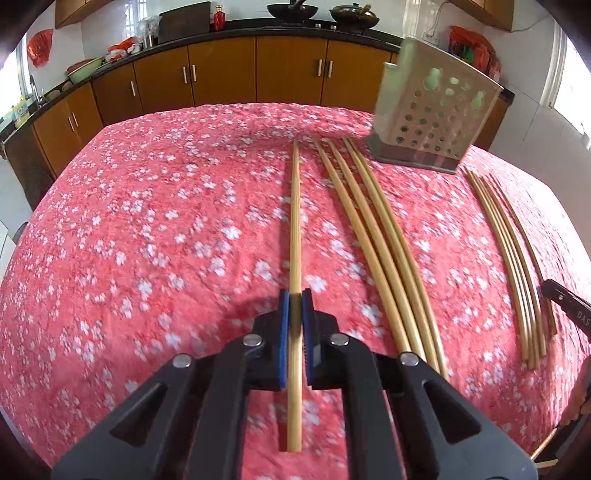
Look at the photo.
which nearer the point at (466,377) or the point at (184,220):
the point at (466,377)
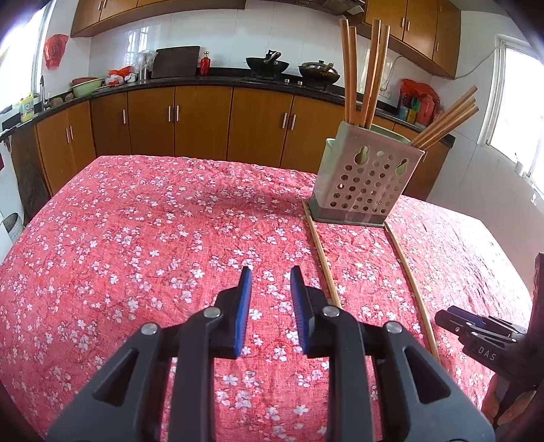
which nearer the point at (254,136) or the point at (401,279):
the point at (401,279)
